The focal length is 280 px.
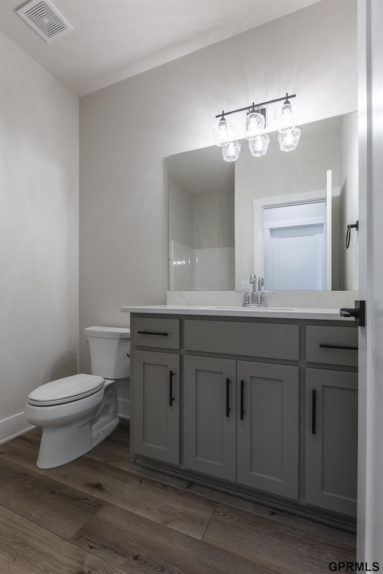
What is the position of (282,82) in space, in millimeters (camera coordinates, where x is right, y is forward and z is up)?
(567, 1743, 1274)

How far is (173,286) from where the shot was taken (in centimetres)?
205

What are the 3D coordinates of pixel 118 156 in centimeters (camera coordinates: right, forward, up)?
(-60, 230, 107)

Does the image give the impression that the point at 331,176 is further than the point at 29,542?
Yes

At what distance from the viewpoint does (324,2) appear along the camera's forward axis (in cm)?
165

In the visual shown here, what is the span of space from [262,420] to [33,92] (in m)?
2.69

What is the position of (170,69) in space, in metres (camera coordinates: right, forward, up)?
(-0.15, 2.10, 1.63)

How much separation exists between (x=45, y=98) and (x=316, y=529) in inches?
125

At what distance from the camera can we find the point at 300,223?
1687 millimetres

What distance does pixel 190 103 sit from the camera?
2021mm

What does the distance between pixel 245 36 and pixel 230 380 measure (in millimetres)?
2171

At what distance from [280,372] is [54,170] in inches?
89.3

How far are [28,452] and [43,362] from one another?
63 cm

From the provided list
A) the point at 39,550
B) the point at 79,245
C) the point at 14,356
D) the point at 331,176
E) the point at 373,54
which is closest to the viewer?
the point at 373,54

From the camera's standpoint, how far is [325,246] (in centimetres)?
162

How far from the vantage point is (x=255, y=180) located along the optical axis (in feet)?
5.96

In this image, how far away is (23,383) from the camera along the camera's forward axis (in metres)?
2.02

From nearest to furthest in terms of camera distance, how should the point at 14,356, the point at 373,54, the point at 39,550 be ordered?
the point at 373,54 → the point at 39,550 → the point at 14,356

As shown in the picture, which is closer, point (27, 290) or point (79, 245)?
point (27, 290)

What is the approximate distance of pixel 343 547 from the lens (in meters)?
1.08

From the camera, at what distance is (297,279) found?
5.52ft

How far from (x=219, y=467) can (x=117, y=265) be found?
1.60 metres

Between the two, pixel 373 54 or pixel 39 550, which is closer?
pixel 373 54
